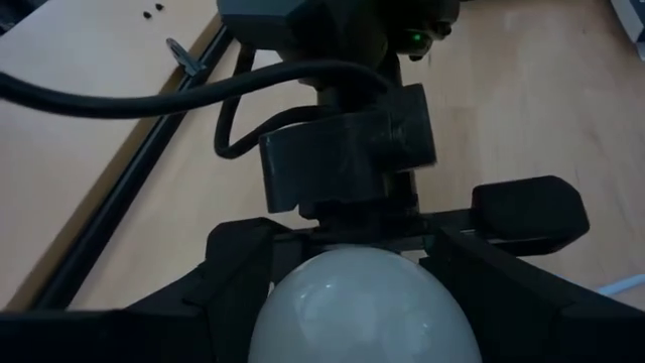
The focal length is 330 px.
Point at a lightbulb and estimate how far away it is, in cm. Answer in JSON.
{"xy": [358, 309], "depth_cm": 7.1}
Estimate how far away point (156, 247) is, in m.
0.269
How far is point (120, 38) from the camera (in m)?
0.493
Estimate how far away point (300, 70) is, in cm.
11.4
